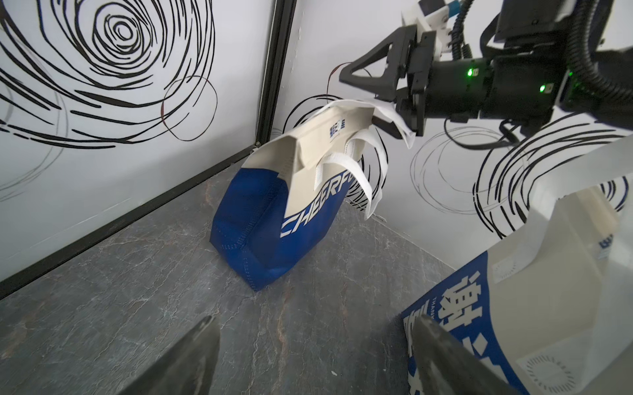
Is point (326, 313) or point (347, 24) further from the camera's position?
point (347, 24)

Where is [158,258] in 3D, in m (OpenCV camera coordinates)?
(-0.238, 0.084, 0.337)

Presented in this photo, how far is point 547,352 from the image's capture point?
162mm

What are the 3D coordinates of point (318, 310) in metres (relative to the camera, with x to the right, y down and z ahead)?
(0.007, 0.169, 0.361)

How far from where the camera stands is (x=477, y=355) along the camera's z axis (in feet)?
0.691

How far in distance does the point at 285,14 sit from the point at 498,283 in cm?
56.5

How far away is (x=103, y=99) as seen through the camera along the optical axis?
292 millimetres

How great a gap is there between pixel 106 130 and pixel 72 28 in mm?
115

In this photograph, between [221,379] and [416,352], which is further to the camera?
[221,379]

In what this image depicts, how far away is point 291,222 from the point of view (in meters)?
0.240

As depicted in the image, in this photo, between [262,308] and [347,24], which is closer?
[262,308]

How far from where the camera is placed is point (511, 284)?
210 mm

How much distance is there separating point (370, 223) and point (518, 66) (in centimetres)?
38.6

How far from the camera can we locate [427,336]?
0.082m

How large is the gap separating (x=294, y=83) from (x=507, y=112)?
1.499 ft

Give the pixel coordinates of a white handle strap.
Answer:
(393, 117)

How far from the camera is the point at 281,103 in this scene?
598 mm

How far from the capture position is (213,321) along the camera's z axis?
3.55 inches
